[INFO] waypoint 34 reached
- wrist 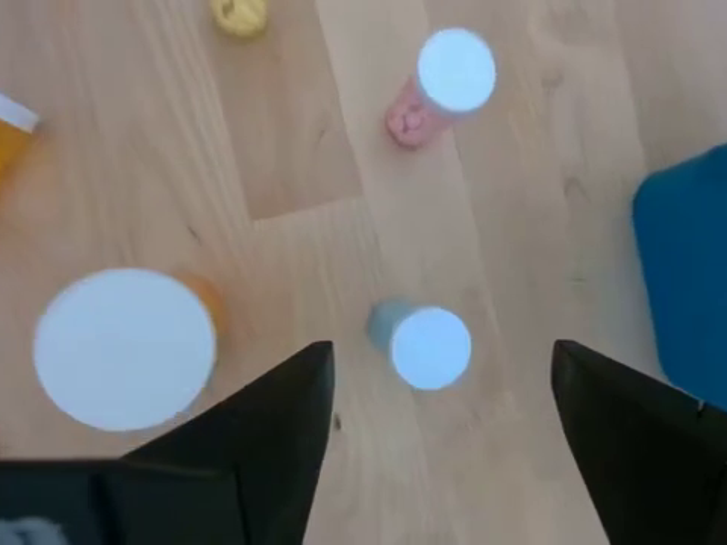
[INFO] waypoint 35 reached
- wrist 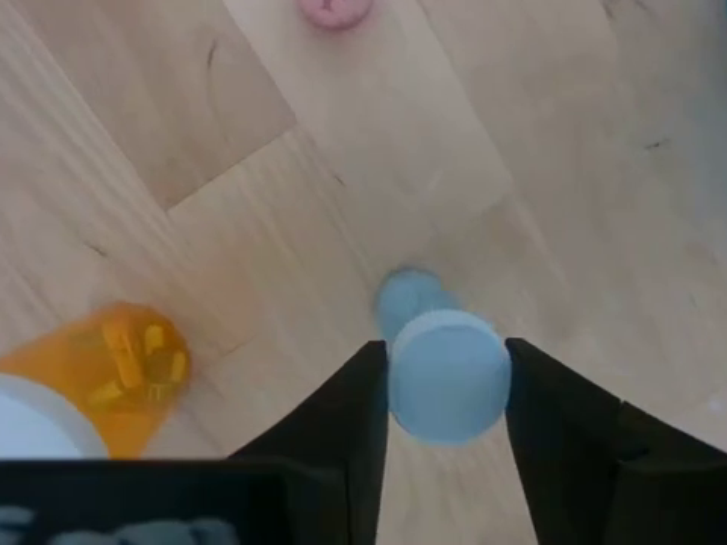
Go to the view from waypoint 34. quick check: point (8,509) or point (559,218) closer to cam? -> point (8,509)
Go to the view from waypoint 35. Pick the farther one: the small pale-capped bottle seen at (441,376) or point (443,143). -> point (443,143)
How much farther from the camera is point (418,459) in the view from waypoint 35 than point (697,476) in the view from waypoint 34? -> 10.6 cm
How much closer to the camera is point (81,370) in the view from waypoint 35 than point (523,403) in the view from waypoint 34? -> 10.1 cm
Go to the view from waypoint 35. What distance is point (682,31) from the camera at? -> roughly 13.8 cm
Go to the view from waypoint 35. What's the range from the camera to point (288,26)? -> roughly 13.7 cm
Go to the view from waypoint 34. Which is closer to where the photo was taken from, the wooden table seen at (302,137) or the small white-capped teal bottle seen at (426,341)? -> the small white-capped teal bottle
